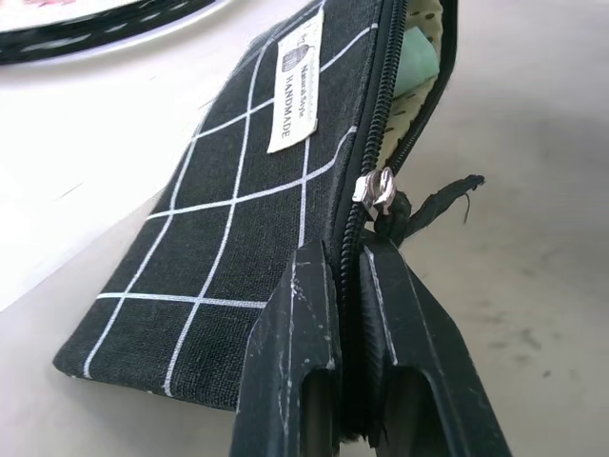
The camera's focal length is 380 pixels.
the spot at (66, 365) distance from viewpoint ... 13 cm
the spot at (200, 228) distance to camera ... 15 cm
greater camera distance (the spot at (115, 328), the spot at (213, 27)) ... the spot at (213, 27)
